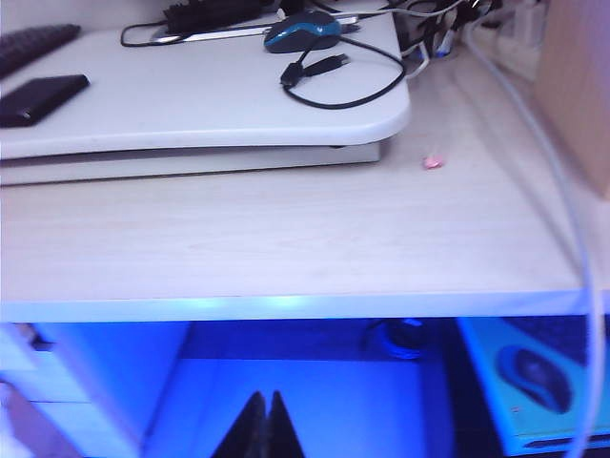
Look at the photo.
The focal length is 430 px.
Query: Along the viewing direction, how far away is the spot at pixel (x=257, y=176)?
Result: 42.5 cm.
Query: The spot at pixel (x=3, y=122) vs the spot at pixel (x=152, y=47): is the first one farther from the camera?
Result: No.
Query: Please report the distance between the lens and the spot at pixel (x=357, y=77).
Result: 45.5 cm.
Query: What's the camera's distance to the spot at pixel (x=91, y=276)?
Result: 33.9 cm.
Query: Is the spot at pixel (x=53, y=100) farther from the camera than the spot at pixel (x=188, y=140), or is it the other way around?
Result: The spot at pixel (x=53, y=100).
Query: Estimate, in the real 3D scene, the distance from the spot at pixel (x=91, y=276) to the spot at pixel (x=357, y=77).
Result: 31.6 cm.
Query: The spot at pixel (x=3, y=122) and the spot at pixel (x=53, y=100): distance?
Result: 5.9 cm.
